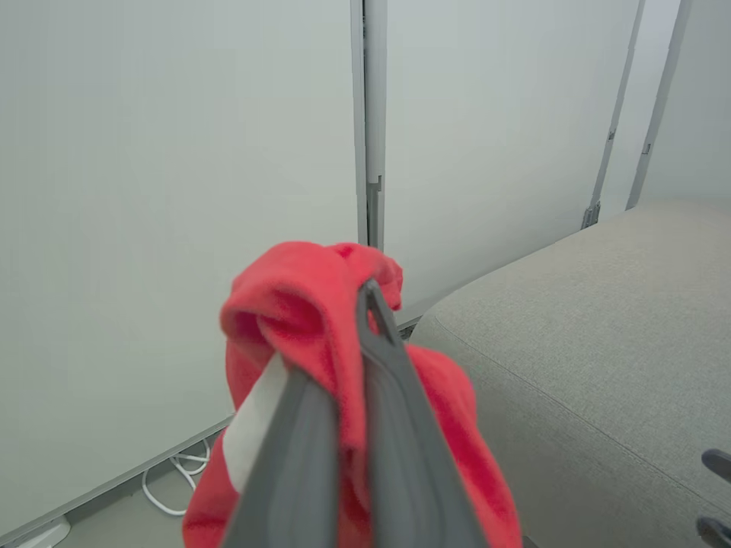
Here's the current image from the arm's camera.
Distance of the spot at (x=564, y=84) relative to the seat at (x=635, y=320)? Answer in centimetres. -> 83 cm or so.
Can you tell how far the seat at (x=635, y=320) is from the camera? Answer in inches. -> 21 in from the camera.
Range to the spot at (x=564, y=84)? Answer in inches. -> 41 in from the camera.
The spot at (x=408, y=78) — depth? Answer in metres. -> It's roughly 0.72 m from the lens.
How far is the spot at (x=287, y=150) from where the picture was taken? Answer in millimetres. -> It's 632 mm away.
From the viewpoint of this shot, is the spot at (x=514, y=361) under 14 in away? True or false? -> false
